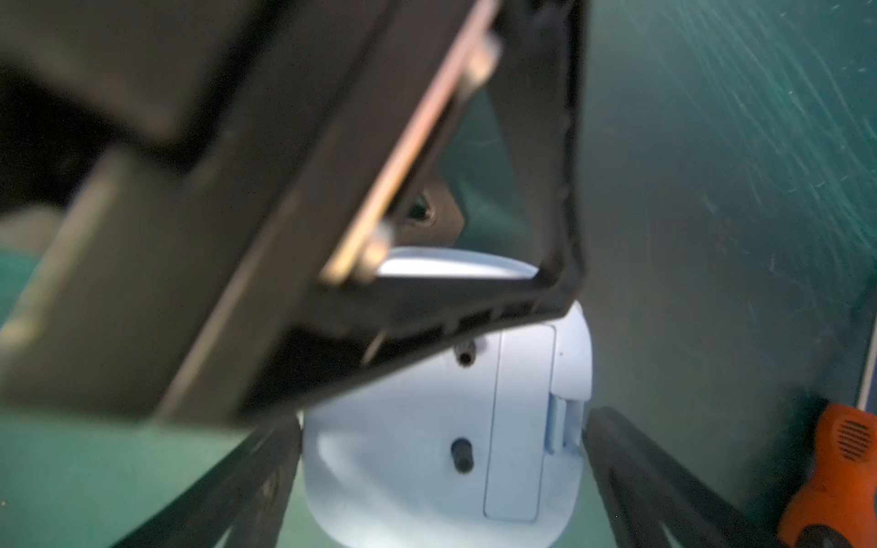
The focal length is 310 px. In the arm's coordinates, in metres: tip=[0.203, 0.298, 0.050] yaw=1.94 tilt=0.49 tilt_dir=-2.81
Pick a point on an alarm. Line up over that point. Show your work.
Alarm: at (426, 450)
Where the gripper would land: (455, 435)
Error right in the image ~ -0.008 m
Error up in the image ~ -0.004 m
Image right, in the arm's axes = (cos(yaw), sin(yaw)) = (cos(1.94), sin(1.94)) = (-0.361, 0.933)
Image up, in the arm's axes = (-sin(yaw), cos(yaw)) = (-0.933, -0.361)
Move = error right * image right + error up * image up = -0.008 * (-0.361, 0.933) + (-0.004) * (-0.933, -0.361) = (0.007, -0.006) m
Goal = tip + move = (0.203, 0.298) + (0.007, -0.006) = (0.210, 0.292) m
Distance to move = sqrt(0.007**2 + (-0.006)**2) = 0.009 m
Lined up to begin with (within 0.02 m)? 0.009 < 0.02, so yes
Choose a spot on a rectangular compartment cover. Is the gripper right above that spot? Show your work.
Rectangular compartment cover: at (519, 427)
Where the gripper would land: (455, 435)
Error right in the image ~ 0.020 m
Error up in the image ~ 0.002 m
Image right, in the arm's axes = (cos(yaw), sin(yaw)) = (cos(1.94), sin(1.94)) = (-0.361, 0.933)
Image up, in the arm's axes = (-sin(yaw), cos(yaw)) = (-0.933, -0.361)
Move = error right * image right + error up * image up = 0.020 * (-0.361, 0.933) + 0.002 * (-0.933, -0.361) = (-0.009, 0.018) m
Goal = tip + move = (0.203, 0.298) + (-0.009, 0.018) = (0.194, 0.316) m
Distance to move = sqrt((-0.009)**2 + 0.018**2) = 0.02012 m
Lined up (within 0.02 m)? 0.02012 >= 0.02, so no
